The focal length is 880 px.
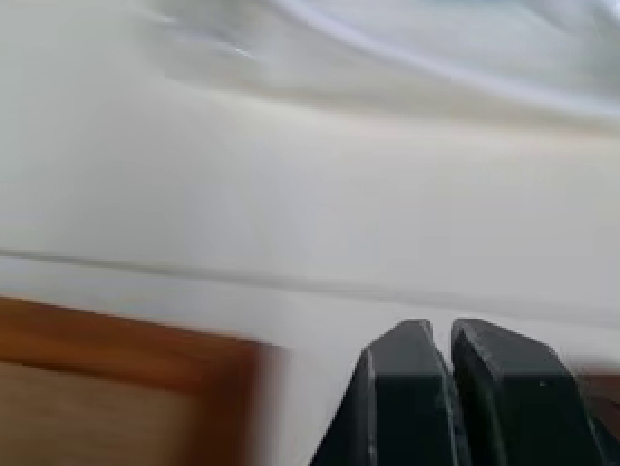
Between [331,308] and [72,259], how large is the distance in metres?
0.08

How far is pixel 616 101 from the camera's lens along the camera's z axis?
33.1 centimetres

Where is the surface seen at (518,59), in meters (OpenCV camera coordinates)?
(0.074, -0.062, 0.318)

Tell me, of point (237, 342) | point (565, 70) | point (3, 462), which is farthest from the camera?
point (565, 70)

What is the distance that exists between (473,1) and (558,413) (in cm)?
25.7

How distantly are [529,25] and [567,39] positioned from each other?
1.5 cm

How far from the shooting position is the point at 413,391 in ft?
0.25

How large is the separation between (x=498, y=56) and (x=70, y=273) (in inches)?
6.61

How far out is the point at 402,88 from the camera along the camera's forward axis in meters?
0.31

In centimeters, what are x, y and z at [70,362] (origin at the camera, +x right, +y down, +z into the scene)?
(-6.1, 3.3, 21.9)

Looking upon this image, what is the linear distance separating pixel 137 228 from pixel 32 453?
88 mm

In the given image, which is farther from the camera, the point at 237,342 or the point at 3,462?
the point at 237,342

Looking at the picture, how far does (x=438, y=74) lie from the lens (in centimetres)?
31.1

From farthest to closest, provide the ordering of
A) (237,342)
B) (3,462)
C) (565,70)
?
(565,70) → (237,342) → (3,462)

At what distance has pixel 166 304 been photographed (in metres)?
0.25

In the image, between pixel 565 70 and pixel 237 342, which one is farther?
pixel 565 70

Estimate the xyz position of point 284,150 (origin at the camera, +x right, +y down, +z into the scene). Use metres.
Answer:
(-0.009, -0.028, 0.306)

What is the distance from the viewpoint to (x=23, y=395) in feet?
0.69

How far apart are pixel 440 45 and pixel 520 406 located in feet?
0.84

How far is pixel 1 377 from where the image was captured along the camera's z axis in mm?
214

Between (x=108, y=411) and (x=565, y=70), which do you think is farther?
(x=565, y=70)

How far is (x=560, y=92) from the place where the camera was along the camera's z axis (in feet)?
1.06

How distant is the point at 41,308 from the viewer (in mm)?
230
